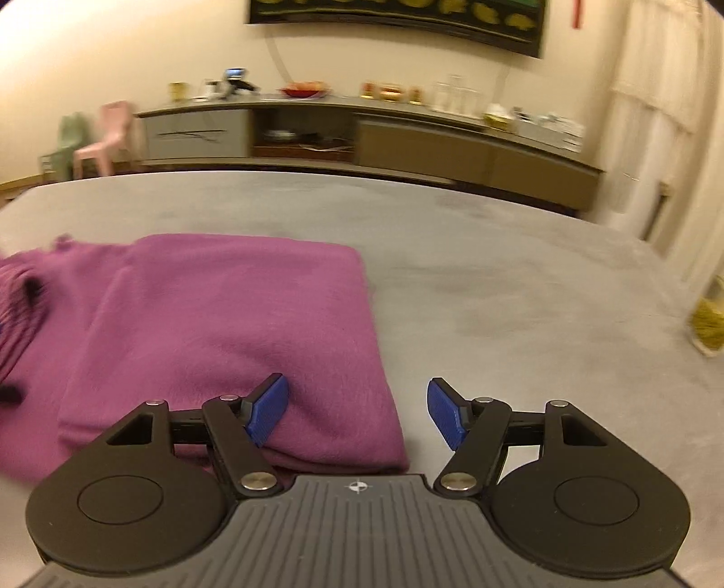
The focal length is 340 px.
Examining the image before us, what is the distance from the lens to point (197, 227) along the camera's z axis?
0.320 m

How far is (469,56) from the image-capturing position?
47.55 inches

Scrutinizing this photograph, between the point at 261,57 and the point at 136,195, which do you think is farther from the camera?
the point at 261,57

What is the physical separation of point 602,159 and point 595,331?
60.31 inches

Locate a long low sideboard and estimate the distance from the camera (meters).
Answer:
(362, 136), 1.211 meters

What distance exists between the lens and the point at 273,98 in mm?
1252

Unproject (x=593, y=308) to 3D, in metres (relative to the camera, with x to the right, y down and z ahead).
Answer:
(0.225, 0.004, 0.271)

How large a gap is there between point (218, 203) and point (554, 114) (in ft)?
5.633

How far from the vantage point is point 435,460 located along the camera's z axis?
0.484 feet

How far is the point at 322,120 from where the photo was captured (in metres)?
1.422

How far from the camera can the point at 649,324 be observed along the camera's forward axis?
0.261 m

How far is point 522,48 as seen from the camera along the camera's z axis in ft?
3.497

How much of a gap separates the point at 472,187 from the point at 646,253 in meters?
0.991

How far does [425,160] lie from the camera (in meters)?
1.250

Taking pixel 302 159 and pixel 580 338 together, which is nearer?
pixel 580 338

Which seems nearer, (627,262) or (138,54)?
(627,262)

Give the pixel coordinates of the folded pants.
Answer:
(217, 326)

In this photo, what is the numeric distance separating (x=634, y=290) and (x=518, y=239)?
0.543 ft

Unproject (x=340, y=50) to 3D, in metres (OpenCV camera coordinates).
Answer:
(-0.092, -1.182, 1.252)
